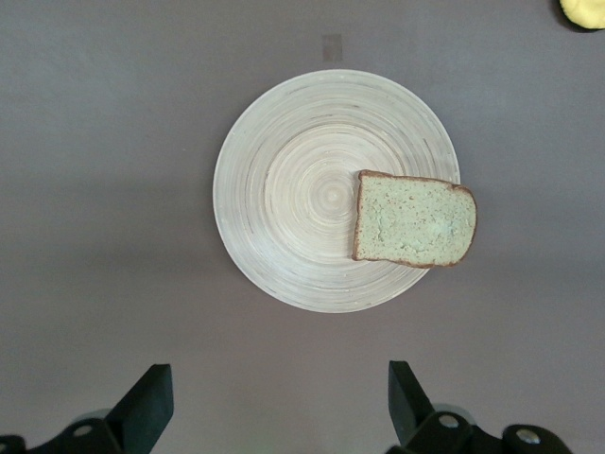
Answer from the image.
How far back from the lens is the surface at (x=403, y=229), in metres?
It's roughly 0.453 metres from the lens.

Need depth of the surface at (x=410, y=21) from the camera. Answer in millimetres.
It's roughly 434 millimetres from the lens.

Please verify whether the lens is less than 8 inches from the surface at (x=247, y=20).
no

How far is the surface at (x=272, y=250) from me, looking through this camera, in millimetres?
That's 483 millimetres.

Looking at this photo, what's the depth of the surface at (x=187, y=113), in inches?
Depth: 17.9 inches.

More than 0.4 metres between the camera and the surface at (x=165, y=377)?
no

